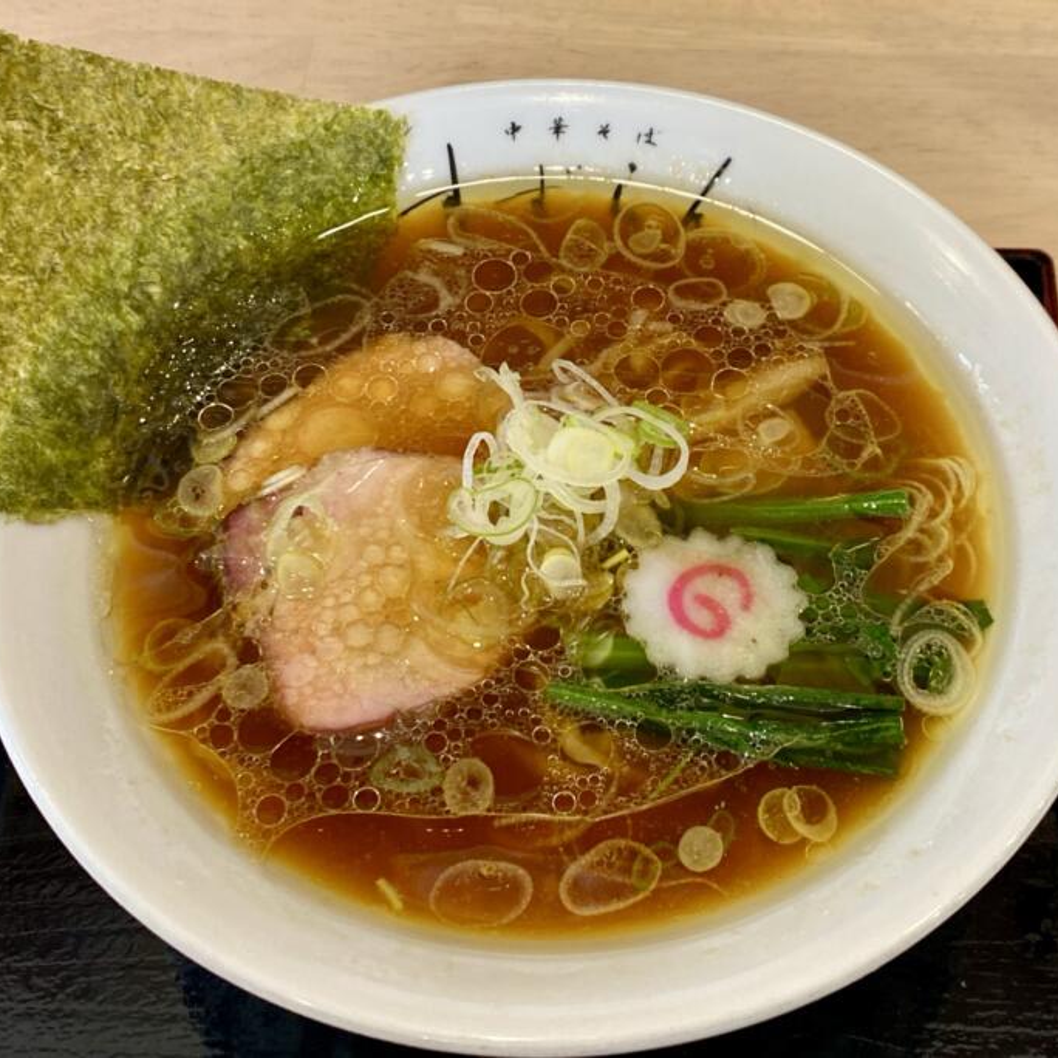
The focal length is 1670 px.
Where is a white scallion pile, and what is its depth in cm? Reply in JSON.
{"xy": [563, 470], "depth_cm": 30.7}
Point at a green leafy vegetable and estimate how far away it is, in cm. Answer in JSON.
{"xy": [760, 721], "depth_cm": 29.5}
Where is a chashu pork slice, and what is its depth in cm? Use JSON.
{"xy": [362, 591], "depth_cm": 31.3}
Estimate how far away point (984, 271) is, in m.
0.320
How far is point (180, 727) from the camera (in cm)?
30.0
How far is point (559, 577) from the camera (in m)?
0.309
